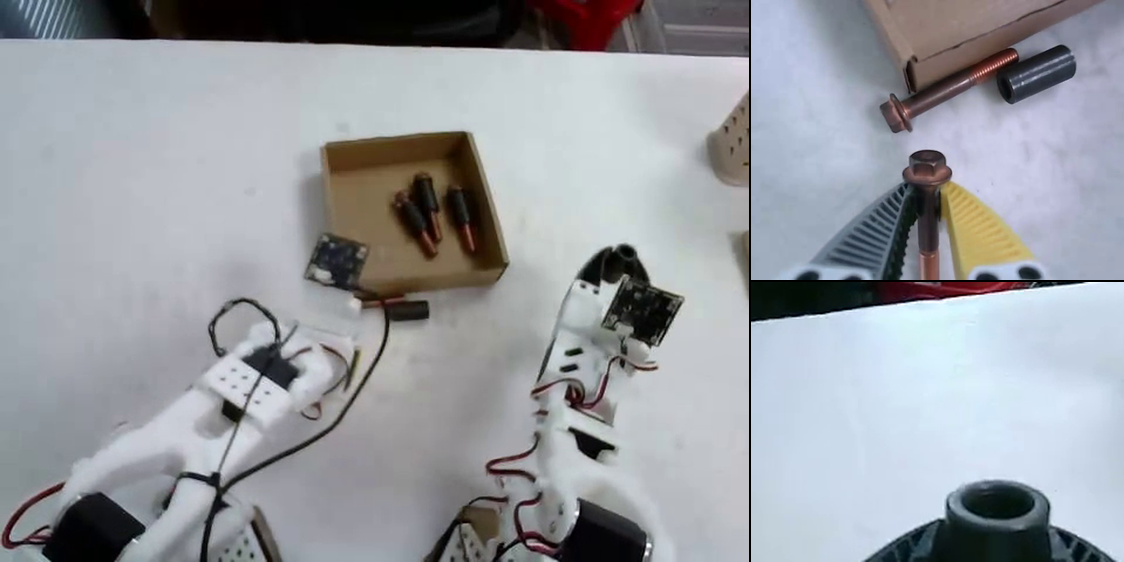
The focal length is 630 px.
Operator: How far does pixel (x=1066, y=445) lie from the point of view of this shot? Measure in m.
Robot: 0.298
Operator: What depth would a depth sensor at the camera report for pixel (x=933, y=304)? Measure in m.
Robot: 0.439
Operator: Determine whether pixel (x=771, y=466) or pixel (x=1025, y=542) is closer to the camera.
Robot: pixel (x=1025, y=542)
